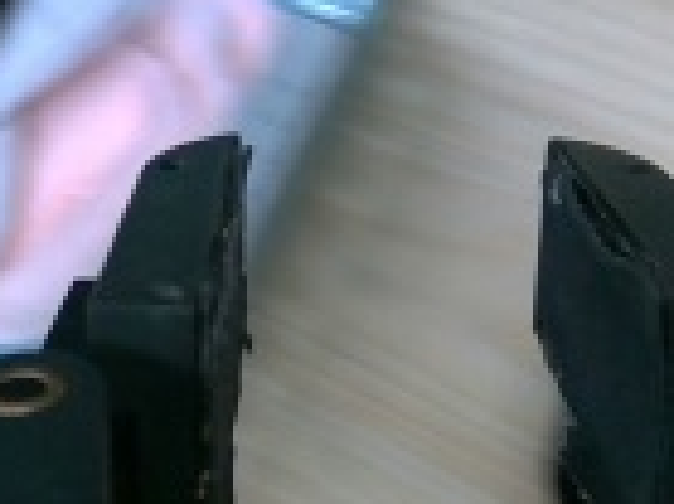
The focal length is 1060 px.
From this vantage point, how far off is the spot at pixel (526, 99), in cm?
approximately 24.4 cm
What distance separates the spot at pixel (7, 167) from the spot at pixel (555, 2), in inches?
approximately 5.3 in
